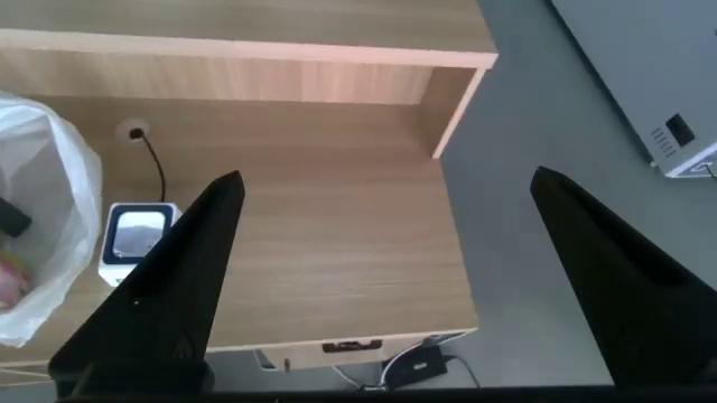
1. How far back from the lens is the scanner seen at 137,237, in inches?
Roughly 22.5 in.
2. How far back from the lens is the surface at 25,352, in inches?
Roughly 20.0 in.
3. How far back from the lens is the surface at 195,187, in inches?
Roughly 25.4 in.
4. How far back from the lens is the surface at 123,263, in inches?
Roughly 21.4 in.
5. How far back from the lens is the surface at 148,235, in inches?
Roughly 22.6 in.
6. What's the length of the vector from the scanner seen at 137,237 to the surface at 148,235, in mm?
Roughly 17 mm.
